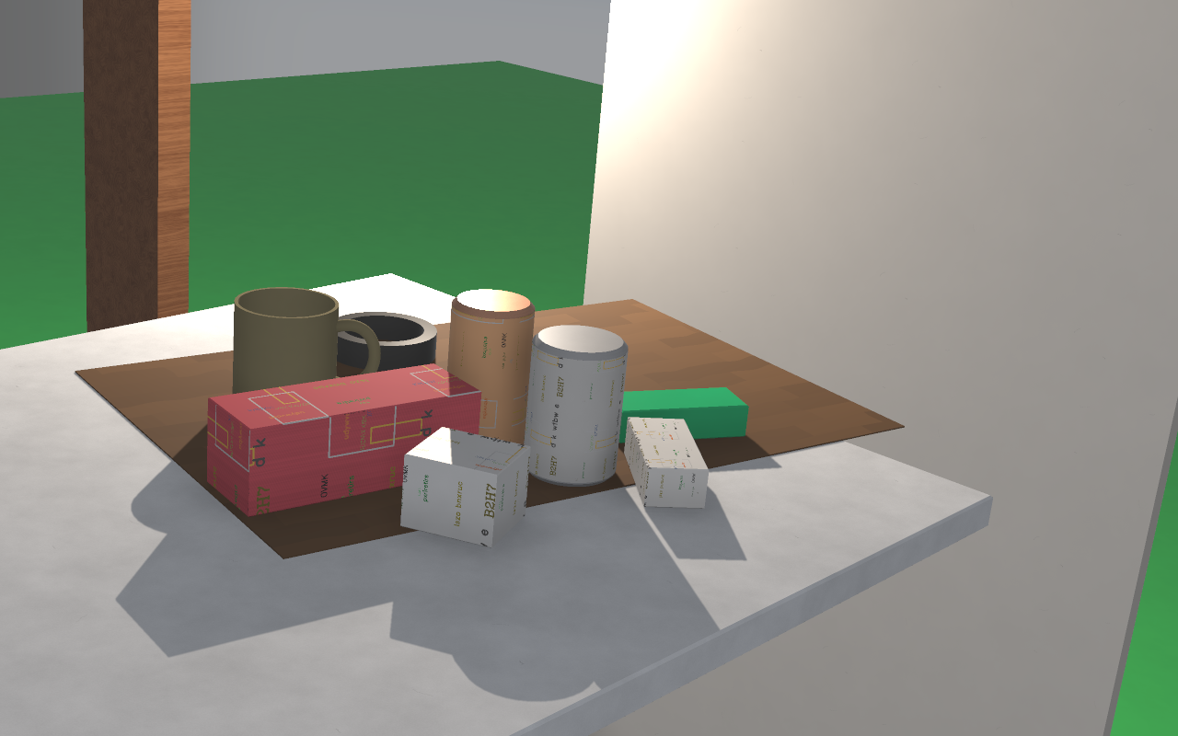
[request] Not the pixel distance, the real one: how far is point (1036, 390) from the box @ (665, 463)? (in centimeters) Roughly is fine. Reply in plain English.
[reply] Around 57 centimeters, point to point.
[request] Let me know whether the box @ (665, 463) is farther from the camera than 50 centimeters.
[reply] yes
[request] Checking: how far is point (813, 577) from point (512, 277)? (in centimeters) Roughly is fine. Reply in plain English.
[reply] The distance is about 313 centimeters.
